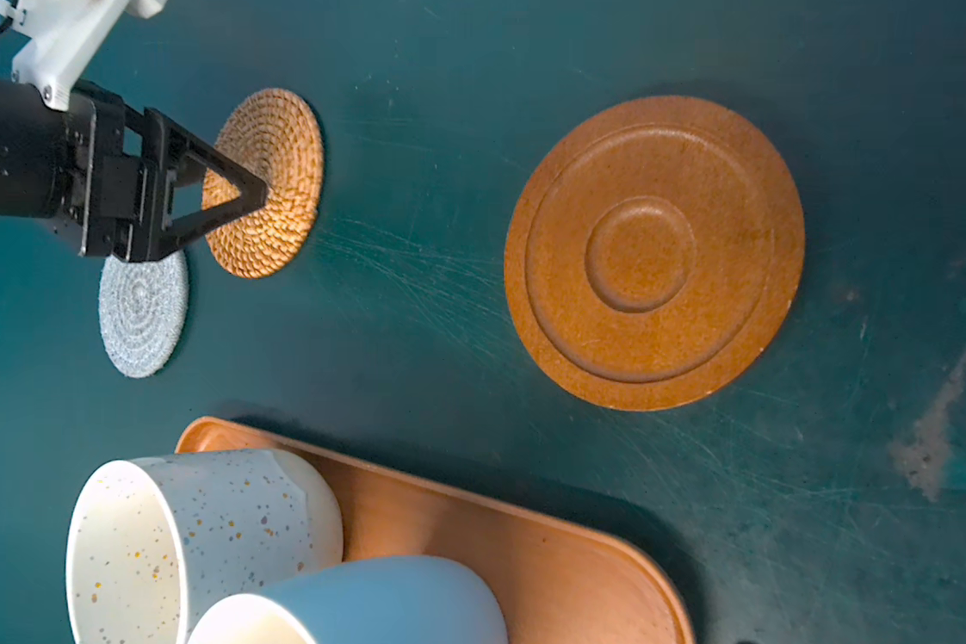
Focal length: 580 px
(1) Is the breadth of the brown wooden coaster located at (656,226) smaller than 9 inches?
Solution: yes
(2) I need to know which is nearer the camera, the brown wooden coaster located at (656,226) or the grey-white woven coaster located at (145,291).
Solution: Should be the brown wooden coaster.
